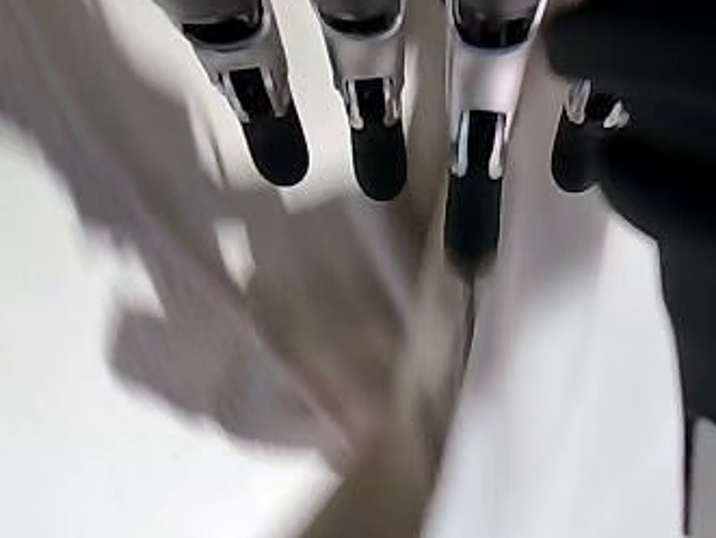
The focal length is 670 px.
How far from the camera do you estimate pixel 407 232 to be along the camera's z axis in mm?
288

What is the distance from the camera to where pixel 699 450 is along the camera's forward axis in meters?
0.074

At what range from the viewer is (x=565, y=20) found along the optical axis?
0.216 ft

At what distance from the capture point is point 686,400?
7.3 cm

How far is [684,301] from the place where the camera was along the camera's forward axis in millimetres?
68

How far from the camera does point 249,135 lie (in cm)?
17.6

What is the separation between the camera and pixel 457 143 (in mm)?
173

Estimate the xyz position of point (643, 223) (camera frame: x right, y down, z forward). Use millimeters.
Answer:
(28, -4, 66)

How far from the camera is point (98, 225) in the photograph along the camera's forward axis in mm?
311

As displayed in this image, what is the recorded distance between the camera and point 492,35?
5.49 inches

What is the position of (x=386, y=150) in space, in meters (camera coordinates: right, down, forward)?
(0.008, -0.032, 0.191)

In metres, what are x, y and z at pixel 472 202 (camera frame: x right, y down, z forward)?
(0.031, -0.018, 0.186)
